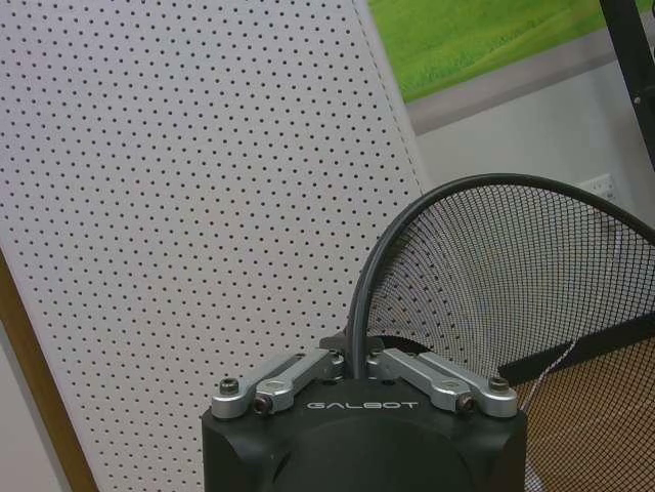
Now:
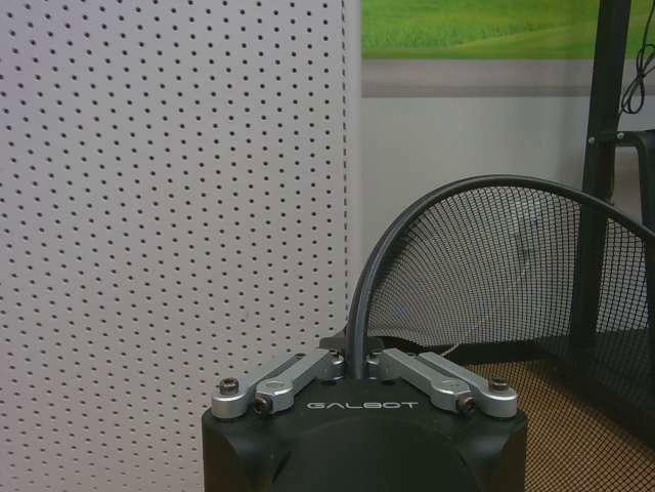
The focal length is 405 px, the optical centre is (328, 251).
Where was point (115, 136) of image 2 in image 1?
[239, 257]
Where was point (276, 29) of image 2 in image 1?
[339, 127]
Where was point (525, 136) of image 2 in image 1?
[566, 120]
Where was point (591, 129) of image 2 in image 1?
[632, 90]
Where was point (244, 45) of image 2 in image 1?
[317, 149]
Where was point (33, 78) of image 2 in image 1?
[169, 233]
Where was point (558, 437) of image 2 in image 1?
out of view
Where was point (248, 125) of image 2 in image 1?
[339, 211]
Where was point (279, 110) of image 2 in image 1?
[361, 189]
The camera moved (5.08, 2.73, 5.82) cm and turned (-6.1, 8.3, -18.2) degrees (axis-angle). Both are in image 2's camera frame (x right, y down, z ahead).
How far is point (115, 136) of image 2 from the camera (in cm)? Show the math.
Match in image 1: (239, 257)
Lens distortion: small
Corrected for the turn = (239, 257) rotated by (6.1, -8.3, 18.2) degrees = (185, 175)
Parallax in x = 185 − 115 = 70 px
Pixels from centre = 185 − 328 = -143 px
Depth = (focal length × move right − pixels from centre × move ahead) ÷ parallax = (405 × 5.08 − (-143) × 5.82) ÷ 70 = (2057.4 − (-832.26)) ÷ 70 = 2889.66 ÷ 70 = 41.3 cm
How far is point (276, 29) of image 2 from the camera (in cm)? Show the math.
Match in image 1: (339, 127)
Lens distortion: small
Corrected for the turn = (339, 127) rotated by (6.1, -8.3, 18.2) degrees = (327, 80)
Parallax in x = 327 − 276 = 51 px
Pixels from centre = 327 − 328 = -1 px
Depth = (focal length × move right − pixels from centre × move ahead) ÷ parallax = (405 × 5.08 − (-1) × 5.82) ÷ 51 = (2057.4 − (-5.82)) ÷ 51 = 2063.22 ÷ 51 = 40.5 cm
